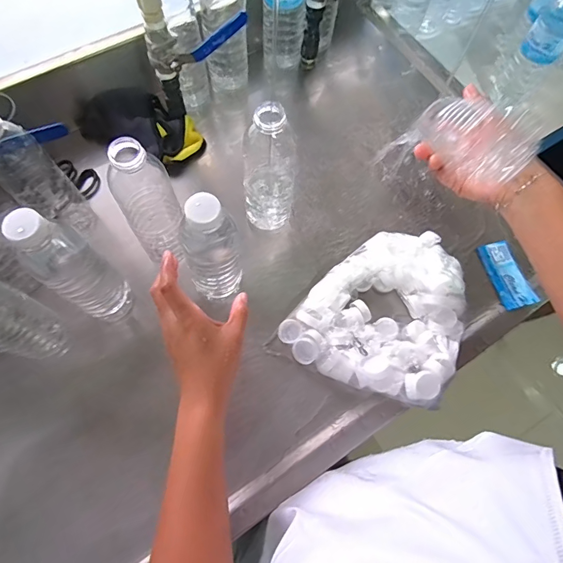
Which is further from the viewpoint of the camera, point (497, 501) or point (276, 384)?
point (276, 384)

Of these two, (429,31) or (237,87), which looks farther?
(429,31)

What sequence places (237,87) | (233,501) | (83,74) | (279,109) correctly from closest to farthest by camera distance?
(279,109), (233,501), (83,74), (237,87)

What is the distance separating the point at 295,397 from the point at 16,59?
0.63 m

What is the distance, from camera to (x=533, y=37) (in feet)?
2.02

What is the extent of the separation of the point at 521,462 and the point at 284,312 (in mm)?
324

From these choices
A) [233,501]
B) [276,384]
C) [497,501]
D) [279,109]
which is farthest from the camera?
[276,384]

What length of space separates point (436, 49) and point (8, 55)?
736mm

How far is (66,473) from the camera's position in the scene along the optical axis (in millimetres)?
460

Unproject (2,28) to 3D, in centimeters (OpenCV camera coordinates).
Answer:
(-39.8, -36.1, 57.6)

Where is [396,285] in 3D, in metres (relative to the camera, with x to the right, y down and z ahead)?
(0.152, 0.005, 0.535)

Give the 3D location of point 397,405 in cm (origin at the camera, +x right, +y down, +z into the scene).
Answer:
(14.4, 15.4, 50.2)

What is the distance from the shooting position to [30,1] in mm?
585

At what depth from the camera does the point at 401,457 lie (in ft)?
1.28

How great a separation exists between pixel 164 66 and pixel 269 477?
52.1 cm

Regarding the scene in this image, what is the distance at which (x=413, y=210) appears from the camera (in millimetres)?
600

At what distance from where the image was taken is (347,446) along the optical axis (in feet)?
1.57

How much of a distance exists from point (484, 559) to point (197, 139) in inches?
23.19

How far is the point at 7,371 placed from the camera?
495 mm

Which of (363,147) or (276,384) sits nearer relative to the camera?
(276,384)

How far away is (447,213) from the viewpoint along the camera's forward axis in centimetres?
59.5

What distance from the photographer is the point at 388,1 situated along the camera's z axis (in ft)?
2.43

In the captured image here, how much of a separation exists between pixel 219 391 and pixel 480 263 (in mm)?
414
